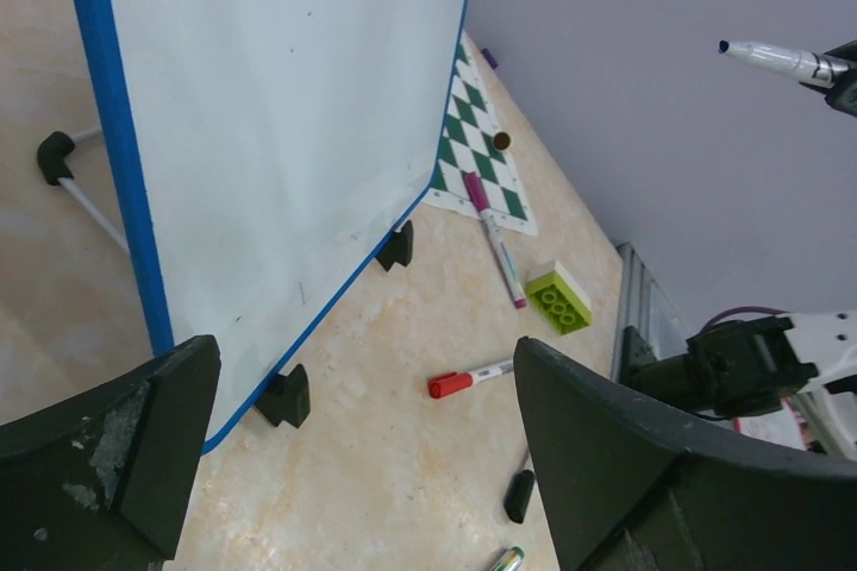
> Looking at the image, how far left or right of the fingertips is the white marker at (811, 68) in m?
Right by 0.170 m.
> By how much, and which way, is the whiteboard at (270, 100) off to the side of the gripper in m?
Left by 0.030 m.
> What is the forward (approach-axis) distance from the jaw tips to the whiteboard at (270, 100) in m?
0.074 m.
